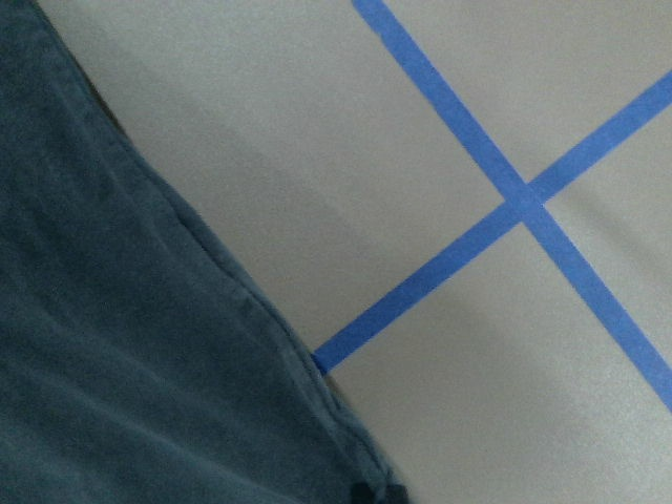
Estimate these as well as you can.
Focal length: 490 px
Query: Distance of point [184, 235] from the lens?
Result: 18.5 centimeters
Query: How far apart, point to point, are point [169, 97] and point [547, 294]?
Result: 16.8 centimeters
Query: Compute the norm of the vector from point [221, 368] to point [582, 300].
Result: 14.1 centimeters
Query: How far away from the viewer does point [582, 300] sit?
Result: 18.9 centimeters
